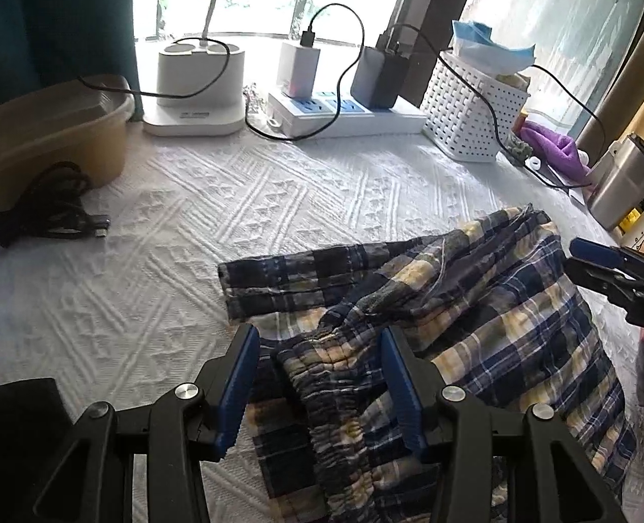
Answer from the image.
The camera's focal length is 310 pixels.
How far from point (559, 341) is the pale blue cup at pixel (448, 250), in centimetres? I don't see a pale blue cup.
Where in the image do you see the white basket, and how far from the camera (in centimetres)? (474, 111), 28.6 cm
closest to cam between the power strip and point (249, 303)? point (249, 303)
